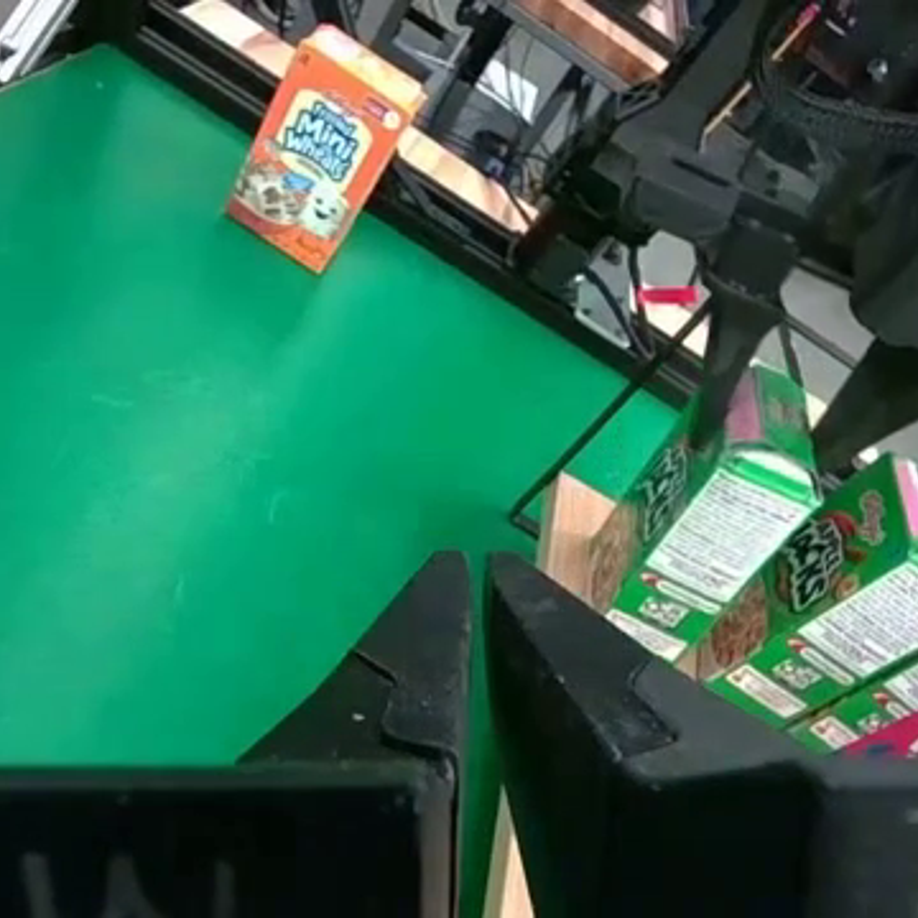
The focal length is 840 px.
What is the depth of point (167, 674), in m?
0.317
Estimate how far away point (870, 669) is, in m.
0.353
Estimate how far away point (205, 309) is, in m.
0.462
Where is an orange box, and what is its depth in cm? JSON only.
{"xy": [348, 100], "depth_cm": 46.6}
